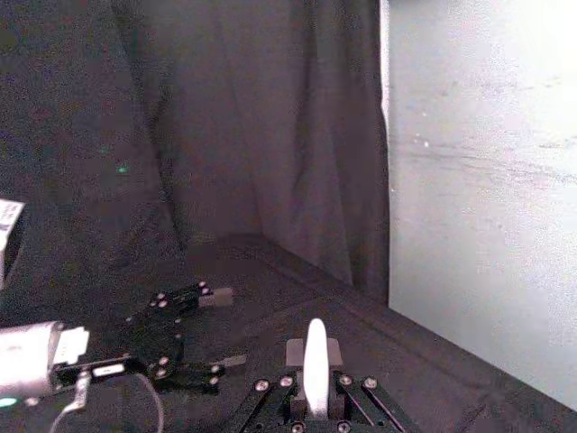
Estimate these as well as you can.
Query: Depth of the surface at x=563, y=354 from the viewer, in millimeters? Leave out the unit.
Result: 623
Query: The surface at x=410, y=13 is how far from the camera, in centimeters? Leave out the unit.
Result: 68.8
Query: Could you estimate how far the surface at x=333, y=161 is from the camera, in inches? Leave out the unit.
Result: 32.7
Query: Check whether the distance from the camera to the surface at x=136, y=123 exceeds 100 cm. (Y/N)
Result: N
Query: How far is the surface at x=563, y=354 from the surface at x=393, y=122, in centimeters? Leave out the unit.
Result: 54.8
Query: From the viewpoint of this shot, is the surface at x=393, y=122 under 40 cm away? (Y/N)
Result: N
